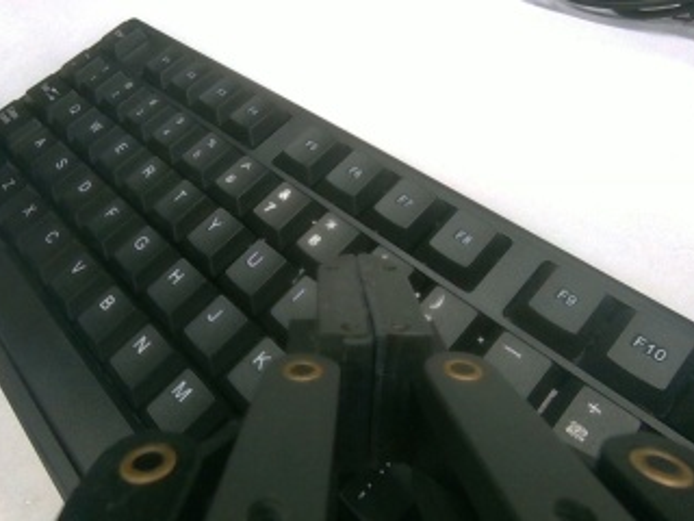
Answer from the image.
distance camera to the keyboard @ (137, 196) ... 0.151 meters
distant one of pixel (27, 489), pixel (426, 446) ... Pixel (27, 489)
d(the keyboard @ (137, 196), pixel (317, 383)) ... 0.114 meters
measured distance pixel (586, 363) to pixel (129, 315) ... 0.116 meters
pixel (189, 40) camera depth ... 0.231 meters
